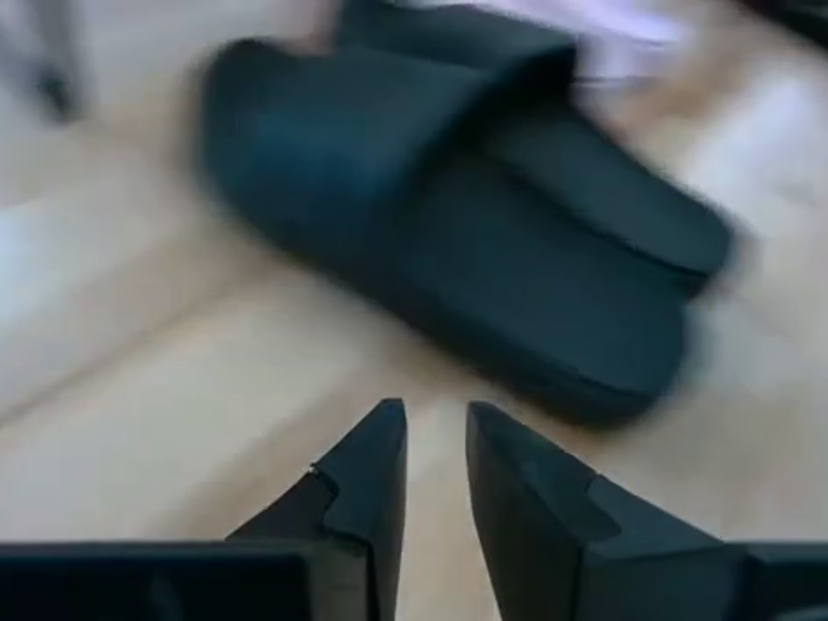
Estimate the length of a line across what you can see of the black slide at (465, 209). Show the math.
True span ≈ 23.9 cm
Endpoints: (216, 56), (683, 343)
Span in pixels = √((683 − 216)² + (343 − 56)²) = 548 px
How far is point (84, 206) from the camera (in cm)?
21.8
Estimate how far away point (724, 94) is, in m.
0.43
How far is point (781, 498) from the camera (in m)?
0.23
